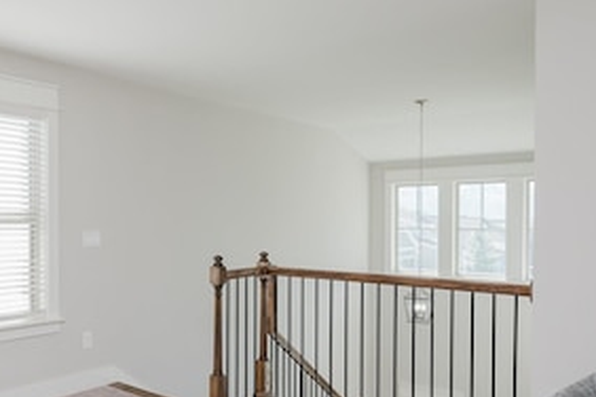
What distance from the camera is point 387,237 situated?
27.8ft

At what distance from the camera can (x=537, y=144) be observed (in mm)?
3123

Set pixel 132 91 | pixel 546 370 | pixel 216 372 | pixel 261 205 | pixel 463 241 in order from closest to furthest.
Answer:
pixel 546 370 < pixel 216 372 < pixel 132 91 < pixel 261 205 < pixel 463 241

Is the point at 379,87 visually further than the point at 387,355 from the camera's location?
No

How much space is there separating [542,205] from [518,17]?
103 centimetres

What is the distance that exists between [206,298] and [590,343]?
121 inches

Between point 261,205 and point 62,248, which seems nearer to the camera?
point 62,248

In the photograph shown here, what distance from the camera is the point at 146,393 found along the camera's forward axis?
3.90 meters

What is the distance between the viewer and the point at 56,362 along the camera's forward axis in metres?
3.70

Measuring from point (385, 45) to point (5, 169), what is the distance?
252cm

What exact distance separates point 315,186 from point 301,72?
8.96 ft

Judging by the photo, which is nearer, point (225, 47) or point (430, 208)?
point (225, 47)

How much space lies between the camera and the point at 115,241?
4.20 meters

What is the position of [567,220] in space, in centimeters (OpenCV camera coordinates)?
(120, 12, 306)

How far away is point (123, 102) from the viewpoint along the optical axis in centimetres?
433

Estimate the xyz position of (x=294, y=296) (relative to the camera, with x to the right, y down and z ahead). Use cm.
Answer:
(-8, 113, 669)

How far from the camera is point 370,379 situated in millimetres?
8423

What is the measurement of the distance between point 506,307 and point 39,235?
19.4 feet

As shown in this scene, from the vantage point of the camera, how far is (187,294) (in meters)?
4.95

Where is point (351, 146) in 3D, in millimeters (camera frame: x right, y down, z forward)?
(610, -643, 7920)

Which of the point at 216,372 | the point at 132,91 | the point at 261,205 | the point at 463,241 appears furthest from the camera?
the point at 463,241

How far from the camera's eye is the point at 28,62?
11.8ft

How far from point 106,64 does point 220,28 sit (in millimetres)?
1053
